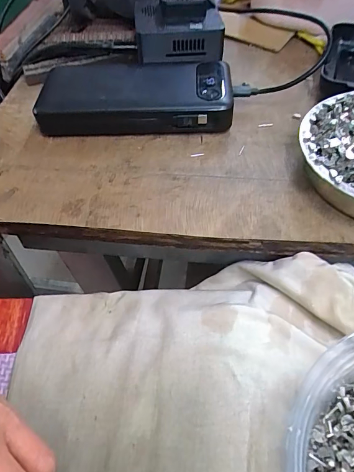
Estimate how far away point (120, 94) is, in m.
0.292
